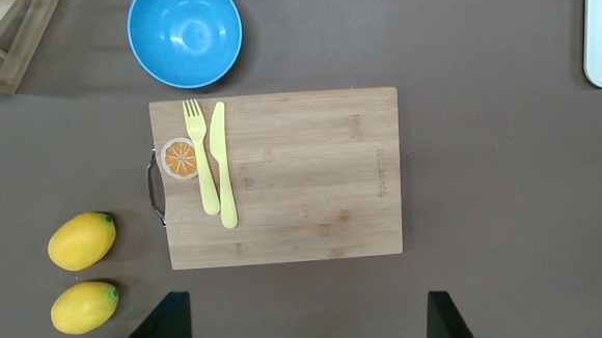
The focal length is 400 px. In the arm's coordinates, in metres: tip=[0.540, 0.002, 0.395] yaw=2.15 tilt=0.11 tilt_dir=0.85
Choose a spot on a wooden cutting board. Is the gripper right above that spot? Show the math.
Wooden cutting board: at (315, 155)
Spot straight below the gripper: (318, 138)
Error right in the picture ≈ -0.006 m
Error up in the picture ≈ -0.021 m
Picture right, in the arm's axes = (cos(yaw), sin(yaw)) = (cos(2.15), sin(2.15)) = (-0.547, 0.837)
Picture up, in the arm's axes = (-sin(yaw), cos(yaw)) = (-0.837, -0.547)
Move = error right × picture right + error up × picture up = -0.006 × (-0.547, 0.837) + (-0.021) × (-0.837, -0.547) = (0.021, 0.006) m
New position = tip + move = (0.540, 0.002) + (0.021, 0.006) = (0.561, 0.008) m
Length of the move = √(0.021² + 0.006²) = 0.022 m
Lined up (within 0.02 m)? 0.022 ≥ 0.02, so no
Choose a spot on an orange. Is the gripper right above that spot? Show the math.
Orange: at (179, 159)
Spot straight below the gripper: (318, 138)
Error right in the picture ≈ -0.187 m
Error up in the picture ≈ -0.021 m
Picture right, in the arm's axes = (cos(yaw), sin(yaw)) = (cos(2.15), sin(2.15)) = (-0.547, 0.837)
Picture up, in the arm's axes = (-sin(yaw), cos(yaw)) = (-0.837, -0.547)
Move = error right × picture right + error up × picture up = -0.187 × (-0.547, 0.837) + (-0.021) × (-0.837, -0.547) = (0.120, -0.145) m
New position = tip + move = (0.540, 0.002) + (0.120, -0.145) = (0.660, -0.143) m
Length of the move = √(0.120² + (-0.145)²) = 0.188 m
Lined up (within 0.02 m)? 0.188 ≥ 0.02, so no
